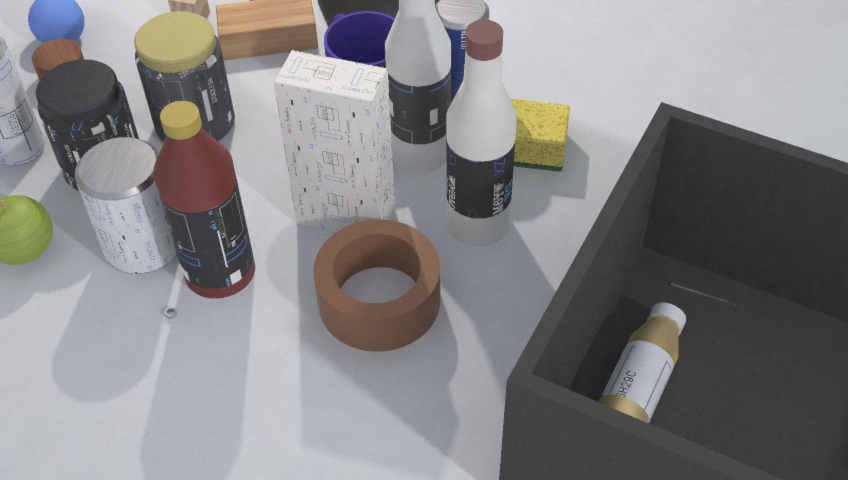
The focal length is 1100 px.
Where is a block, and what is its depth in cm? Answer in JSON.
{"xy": [265, 27], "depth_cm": 117.7}
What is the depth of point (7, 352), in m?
0.961
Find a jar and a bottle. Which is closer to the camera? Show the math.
Jar: pixel (82, 111), depth ≈ 99.3 cm
Bottle: pixel (646, 363), depth ≈ 88.9 cm
Compare the depths: 88.9 < 99.3
Closer to the camera: bottle
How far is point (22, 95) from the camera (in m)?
1.057
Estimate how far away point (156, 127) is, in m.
1.105
